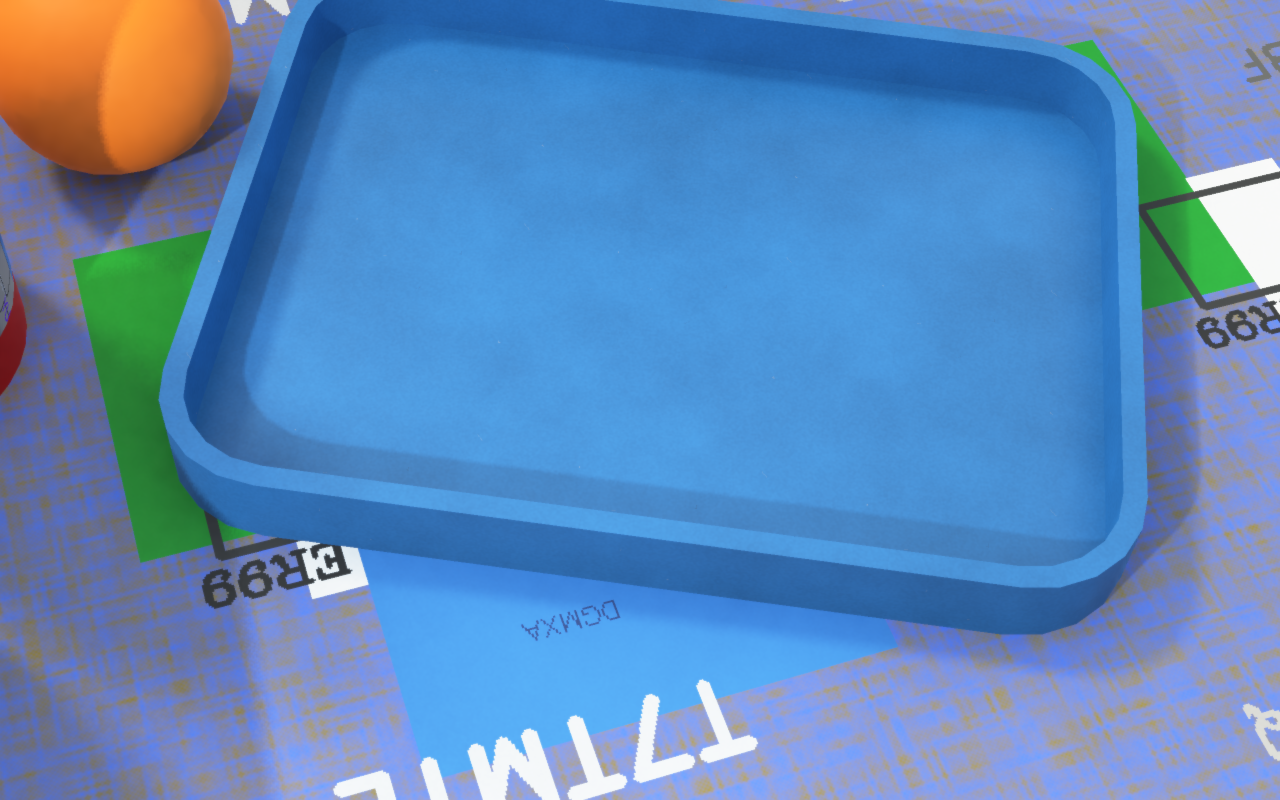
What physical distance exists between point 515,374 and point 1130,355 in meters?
0.14

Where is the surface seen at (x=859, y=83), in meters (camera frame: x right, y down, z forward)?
(0.059, -0.085, 0.529)

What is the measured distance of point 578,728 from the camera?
413mm

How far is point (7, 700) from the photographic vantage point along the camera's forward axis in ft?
1.35

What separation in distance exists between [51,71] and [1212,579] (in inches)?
11.47

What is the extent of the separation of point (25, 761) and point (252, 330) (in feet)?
0.38

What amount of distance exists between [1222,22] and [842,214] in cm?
13.8

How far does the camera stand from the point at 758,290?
19.03 inches

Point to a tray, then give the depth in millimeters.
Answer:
(681, 306), 479 millimeters

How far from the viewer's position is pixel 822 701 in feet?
1.38

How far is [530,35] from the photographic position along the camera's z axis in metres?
0.53

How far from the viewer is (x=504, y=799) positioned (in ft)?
1.32

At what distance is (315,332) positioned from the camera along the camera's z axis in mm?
470

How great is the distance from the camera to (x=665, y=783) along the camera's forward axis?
406 mm

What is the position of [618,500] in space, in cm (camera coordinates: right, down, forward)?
(-0.5, 2.3, 44.4)

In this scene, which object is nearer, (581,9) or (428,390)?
(428,390)

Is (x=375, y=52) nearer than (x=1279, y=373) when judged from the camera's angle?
No
